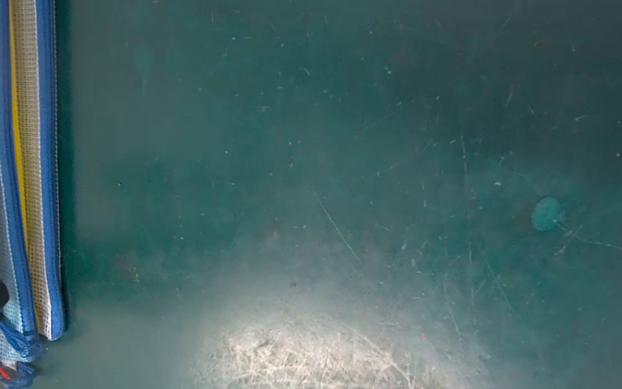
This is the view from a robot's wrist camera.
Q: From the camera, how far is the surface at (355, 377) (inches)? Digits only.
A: 8.2
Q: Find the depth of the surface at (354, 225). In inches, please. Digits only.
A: 8.2
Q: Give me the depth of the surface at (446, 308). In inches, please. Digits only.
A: 7.6
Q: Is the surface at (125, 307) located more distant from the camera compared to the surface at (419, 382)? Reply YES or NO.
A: YES
